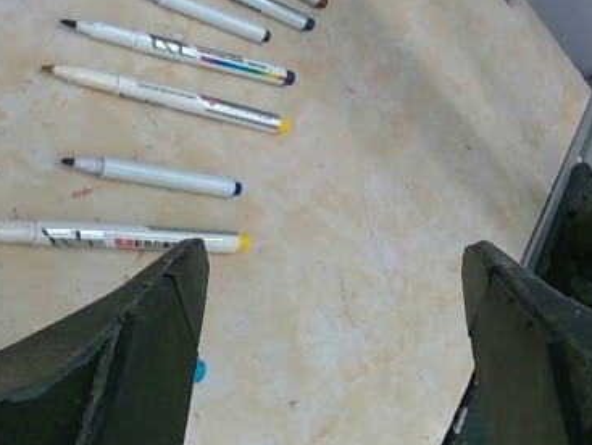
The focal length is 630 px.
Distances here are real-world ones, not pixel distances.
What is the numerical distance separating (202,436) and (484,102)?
1.220 feet

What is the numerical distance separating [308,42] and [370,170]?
0.094 metres

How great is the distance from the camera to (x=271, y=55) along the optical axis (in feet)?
1.259

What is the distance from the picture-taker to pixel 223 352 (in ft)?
0.962

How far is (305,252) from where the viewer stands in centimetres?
34.4

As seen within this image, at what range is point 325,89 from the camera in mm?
402

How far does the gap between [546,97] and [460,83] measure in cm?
14.3

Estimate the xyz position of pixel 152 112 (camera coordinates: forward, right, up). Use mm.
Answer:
(316, -71, 55)

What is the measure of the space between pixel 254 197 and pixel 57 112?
10.5 cm

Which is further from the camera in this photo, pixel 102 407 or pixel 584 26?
pixel 584 26

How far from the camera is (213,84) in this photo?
1.137 ft

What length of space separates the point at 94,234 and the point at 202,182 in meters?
0.062

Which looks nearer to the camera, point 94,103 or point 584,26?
point 94,103

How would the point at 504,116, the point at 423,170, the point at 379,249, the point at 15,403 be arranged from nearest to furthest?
the point at 15,403
the point at 379,249
the point at 423,170
the point at 504,116

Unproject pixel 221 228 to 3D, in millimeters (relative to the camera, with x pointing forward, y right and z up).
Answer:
(316, -36, -2)

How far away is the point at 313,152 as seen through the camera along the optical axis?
37.5cm

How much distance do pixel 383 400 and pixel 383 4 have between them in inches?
11.93

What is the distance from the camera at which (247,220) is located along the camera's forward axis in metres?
0.328

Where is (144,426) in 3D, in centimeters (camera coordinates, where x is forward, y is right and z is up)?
(10.5, -2.4, -3.3)

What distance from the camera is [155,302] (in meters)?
0.110

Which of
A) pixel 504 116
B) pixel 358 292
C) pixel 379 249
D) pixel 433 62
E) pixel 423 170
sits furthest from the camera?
pixel 504 116

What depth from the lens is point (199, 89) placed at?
33.9 cm

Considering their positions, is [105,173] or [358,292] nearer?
[105,173]
